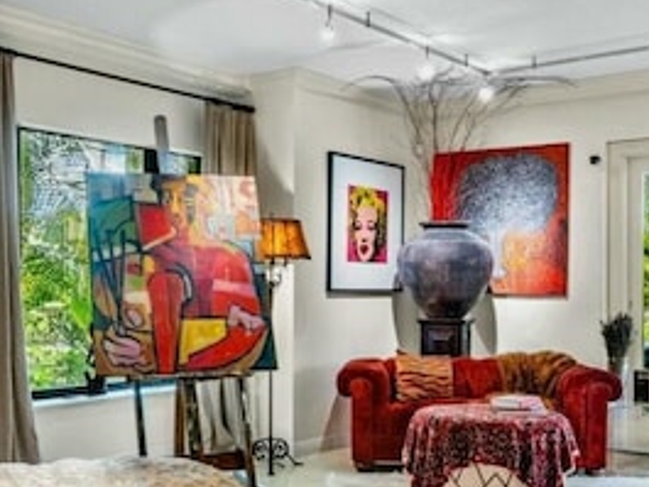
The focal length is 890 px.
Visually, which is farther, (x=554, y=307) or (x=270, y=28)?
(x=554, y=307)

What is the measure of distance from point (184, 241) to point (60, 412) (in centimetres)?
156

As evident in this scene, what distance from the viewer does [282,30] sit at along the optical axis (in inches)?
207

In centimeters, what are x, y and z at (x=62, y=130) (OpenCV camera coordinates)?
(-152, -65, 510)

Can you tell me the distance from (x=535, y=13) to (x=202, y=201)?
2.23 meters

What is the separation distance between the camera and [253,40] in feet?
17.9

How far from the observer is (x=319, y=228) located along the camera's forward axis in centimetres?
644

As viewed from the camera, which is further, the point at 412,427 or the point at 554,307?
the point at 554,307

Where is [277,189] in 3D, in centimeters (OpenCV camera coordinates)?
(-34, -37, 630)

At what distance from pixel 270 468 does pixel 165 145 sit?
7.21ft

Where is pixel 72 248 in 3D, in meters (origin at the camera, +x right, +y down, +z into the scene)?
(-1.50, 0.03, 5.21)

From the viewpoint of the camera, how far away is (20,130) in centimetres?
494

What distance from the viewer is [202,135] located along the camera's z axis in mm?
6005

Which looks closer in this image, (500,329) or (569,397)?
(569,397)

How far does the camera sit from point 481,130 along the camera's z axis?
23.6ft

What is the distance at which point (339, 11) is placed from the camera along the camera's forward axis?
16.1 ft

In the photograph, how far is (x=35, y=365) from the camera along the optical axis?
16.3 feet

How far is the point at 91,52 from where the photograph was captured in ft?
17.3

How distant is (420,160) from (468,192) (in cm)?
51

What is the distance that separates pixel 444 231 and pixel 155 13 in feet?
8.54

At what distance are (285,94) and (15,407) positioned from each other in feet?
9.50
